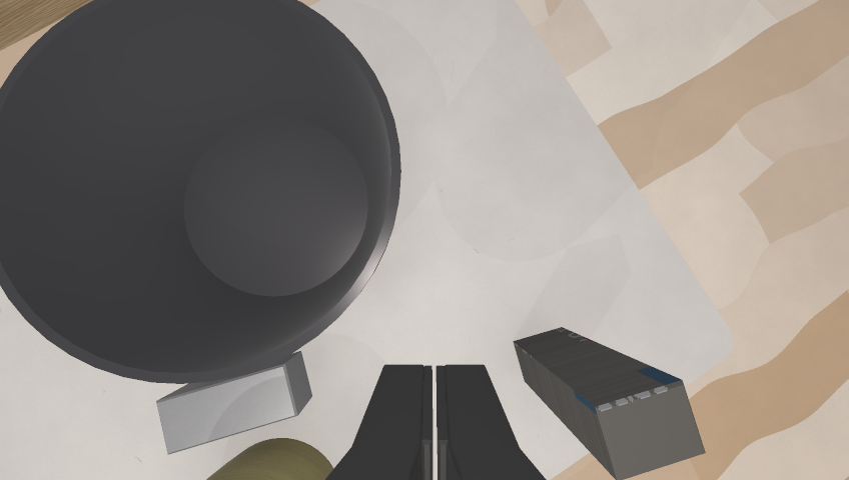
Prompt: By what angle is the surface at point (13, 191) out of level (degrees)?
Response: 86

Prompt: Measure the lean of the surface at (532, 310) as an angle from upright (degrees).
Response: 90

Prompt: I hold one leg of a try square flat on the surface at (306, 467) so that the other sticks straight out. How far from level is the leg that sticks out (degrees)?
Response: 7

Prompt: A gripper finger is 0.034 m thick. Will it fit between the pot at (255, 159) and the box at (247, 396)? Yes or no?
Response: no

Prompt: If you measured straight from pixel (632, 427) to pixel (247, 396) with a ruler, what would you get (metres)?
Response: 0.136

